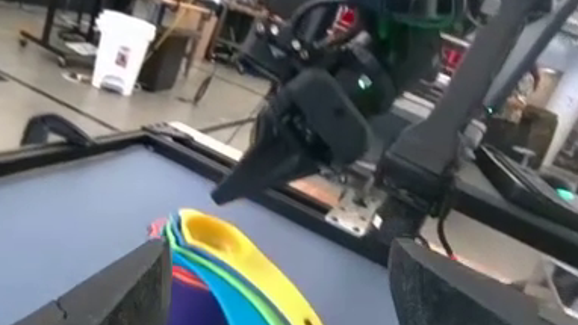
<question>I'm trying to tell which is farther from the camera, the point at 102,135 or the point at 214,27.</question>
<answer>The point at 214,27</answer>
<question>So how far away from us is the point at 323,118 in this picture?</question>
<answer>0.30 m</answer>
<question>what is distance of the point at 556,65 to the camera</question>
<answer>4.94 m</answer>
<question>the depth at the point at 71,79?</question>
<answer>3.86 m</answer>
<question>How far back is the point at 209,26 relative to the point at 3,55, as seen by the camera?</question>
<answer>1.62 m</answer>
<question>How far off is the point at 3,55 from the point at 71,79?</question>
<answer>0.58 m</answer>
